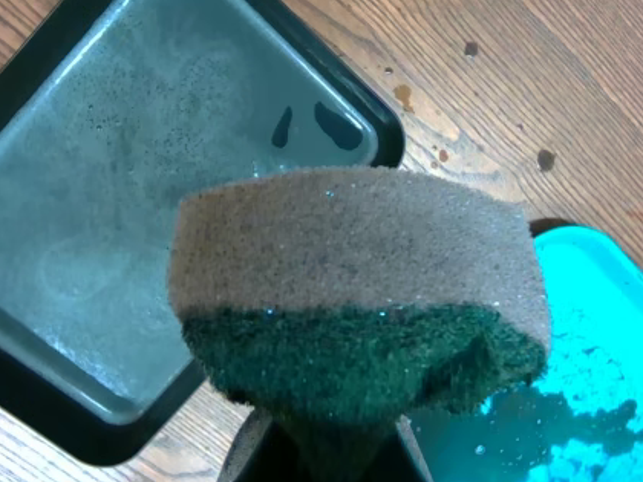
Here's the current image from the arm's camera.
Input: In terms of distance from the camera, by what margin does point x=550, y=424 exceed point x=438, y=387?
Output: ~11.6 inches
Input: Estimate the camera's range to point x=216, y=100.
Output: ~11.7 inches
Input: Could you check which is nearer to the camera, point x=617, y=158 or point x=201, y=338?
Output: point x=201, y=338
Input: What's the camera's distance to point x=561, y=426?
Output: ~14.5 inches
Input: is point x=536, y=175 further away than 20 inches from cam
Return a boolean.
Output: false
Input: Work out how far point x=216, y=100 is from point x=201, y=338.
Output: ~9.9 inches
